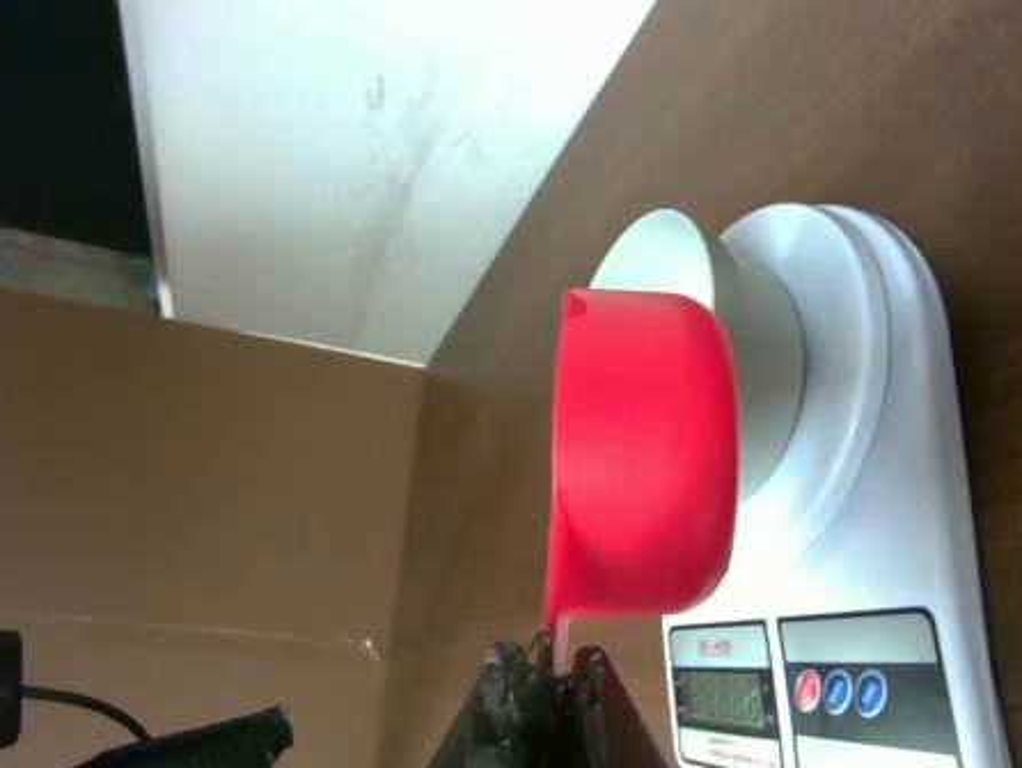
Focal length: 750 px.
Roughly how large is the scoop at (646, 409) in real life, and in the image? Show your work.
True span ≈ 4.9 cm
Endpoints: (638, 613), (651, 295)
Apparent span = √((651 − 638)² + (613 − 295)²) = 318 px
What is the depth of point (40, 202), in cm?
101.4
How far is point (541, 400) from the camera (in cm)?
61.1
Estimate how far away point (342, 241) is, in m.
0.853
